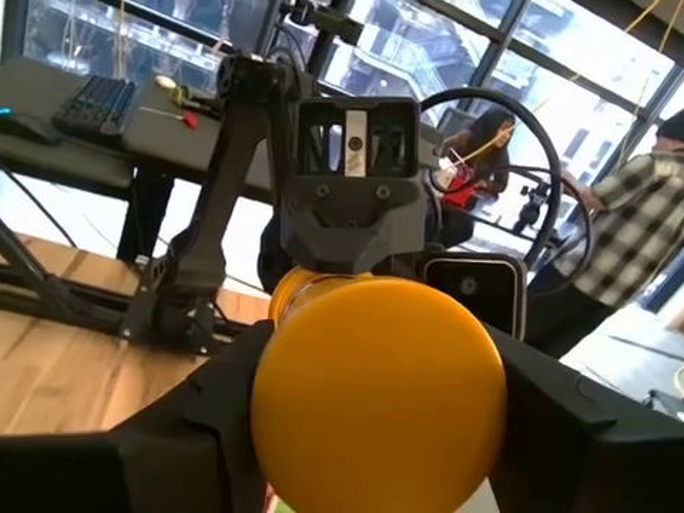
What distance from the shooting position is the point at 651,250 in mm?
2163

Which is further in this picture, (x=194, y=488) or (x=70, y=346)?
(x=70, y=346)

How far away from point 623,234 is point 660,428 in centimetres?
249.7

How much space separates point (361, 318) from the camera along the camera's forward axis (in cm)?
7.5

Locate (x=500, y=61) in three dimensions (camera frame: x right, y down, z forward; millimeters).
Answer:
(1238, -1518, 3594)

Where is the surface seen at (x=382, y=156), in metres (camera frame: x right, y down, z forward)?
(0.019, -0.047, 0.216)

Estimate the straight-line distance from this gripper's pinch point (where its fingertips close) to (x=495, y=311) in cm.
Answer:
12.9

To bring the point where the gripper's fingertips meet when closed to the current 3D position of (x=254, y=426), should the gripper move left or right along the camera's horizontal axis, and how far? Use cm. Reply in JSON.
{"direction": "left", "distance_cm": 2.2}

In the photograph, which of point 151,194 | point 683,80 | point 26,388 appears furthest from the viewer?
point 683,80

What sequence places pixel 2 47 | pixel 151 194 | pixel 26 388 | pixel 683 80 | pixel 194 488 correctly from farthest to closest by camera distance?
pixel 683 80
pixel 2 47
pixel 151 194
pixel 26 388
pixel 194 488

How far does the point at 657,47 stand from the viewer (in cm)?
369.7

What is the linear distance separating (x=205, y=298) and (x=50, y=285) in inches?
8.05

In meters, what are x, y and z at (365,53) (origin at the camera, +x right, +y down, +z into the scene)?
(0.177, -1.535, 3.467)

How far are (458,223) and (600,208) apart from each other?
72.8cm

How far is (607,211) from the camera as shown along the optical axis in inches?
88.96

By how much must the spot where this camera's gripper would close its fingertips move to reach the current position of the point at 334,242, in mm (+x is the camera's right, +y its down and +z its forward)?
(-11, -23, 36)

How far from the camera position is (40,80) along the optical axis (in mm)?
1154

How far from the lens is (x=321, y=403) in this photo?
75 millimetres

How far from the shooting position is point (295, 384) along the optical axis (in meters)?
0.074

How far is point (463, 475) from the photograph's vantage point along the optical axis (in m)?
0.077

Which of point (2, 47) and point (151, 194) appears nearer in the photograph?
point (151, 194)

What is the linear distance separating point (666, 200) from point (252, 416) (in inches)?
99.60

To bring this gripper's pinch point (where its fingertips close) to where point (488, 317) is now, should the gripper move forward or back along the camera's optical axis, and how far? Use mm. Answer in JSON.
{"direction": "forward", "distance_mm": 112}

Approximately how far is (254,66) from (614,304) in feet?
7.680

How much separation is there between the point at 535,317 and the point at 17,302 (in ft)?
7.330

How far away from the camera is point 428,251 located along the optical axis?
0.231 meters

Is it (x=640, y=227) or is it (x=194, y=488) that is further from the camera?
(x=640, y=227)
